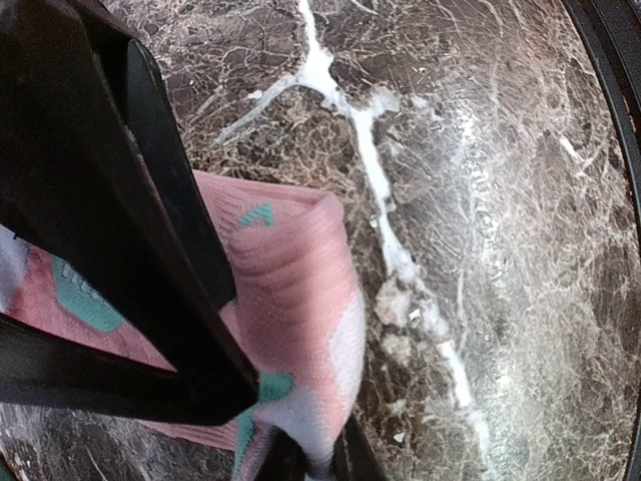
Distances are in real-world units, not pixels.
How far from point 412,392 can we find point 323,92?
104 millimetres

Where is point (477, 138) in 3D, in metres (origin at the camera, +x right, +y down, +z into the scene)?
(0.054, -0.034, 0.101)

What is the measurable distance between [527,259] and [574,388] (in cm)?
5.1

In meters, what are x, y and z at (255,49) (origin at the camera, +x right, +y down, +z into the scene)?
(-0.022, -0.075, 0.118)

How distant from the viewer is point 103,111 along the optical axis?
0.030 meters

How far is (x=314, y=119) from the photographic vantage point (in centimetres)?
11.1

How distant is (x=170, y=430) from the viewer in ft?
0.365

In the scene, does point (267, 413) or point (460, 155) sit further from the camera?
point (460, 155)

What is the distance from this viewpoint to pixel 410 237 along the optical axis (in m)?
0.103

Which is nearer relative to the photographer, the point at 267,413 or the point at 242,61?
the point at 267,413

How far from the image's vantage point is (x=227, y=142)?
117mm

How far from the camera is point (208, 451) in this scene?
110 millimetres

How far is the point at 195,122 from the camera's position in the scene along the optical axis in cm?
12.0

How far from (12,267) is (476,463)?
200 millimetres

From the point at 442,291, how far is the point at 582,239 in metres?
0.054

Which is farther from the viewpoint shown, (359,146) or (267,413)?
(359,146)

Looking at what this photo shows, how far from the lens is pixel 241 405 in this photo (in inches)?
2.66
